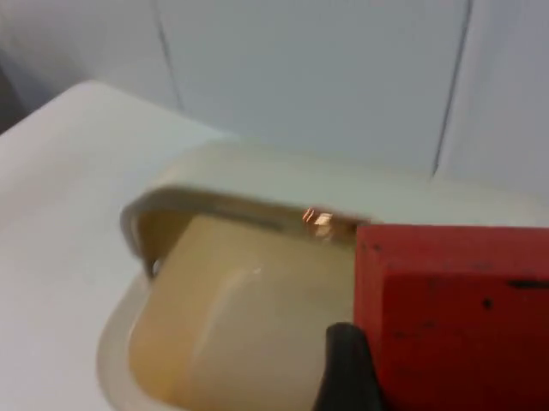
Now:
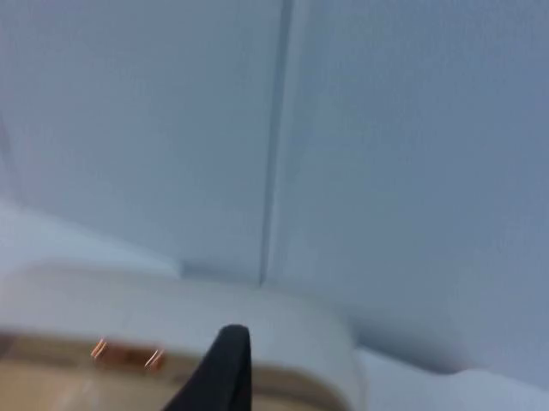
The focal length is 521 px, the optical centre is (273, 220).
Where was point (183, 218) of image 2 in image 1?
[341, 133]
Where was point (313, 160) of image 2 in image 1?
[513, 61]
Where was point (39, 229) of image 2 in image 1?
[195, 140]
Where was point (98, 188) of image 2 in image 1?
[255, 99]
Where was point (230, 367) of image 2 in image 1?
on the gripper
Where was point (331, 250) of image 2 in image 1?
[514, 172]
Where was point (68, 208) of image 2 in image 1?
[222, 120]
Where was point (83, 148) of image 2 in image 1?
[245, 54]
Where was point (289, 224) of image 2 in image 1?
[466, 141]
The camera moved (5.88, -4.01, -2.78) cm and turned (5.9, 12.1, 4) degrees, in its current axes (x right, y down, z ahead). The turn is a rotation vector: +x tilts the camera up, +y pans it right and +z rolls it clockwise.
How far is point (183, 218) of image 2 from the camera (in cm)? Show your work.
In image 1: (341, 133)
Lens distortion: small
With the camera's turn undone = (341, 133) rotated by (-5.9, -12.1, -4) degrees = (226, 187)
Disparity in x = 226 − 183 = 43 px
Pixels from centre = 226 − 273 = -47 px
Depth = (focal length × move right − pixels from centre × move ahead) / disparity = (521 × 5.88 − (-47) × (-2.78)) / 43 = (3063.48 − 130.66) / 43 = 2932.82 / 43 = 68.2 cm
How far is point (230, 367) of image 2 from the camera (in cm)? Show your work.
In image 1: it moves with the camera, so can't triangulate
Estimated depth ≈ 9.4 cm
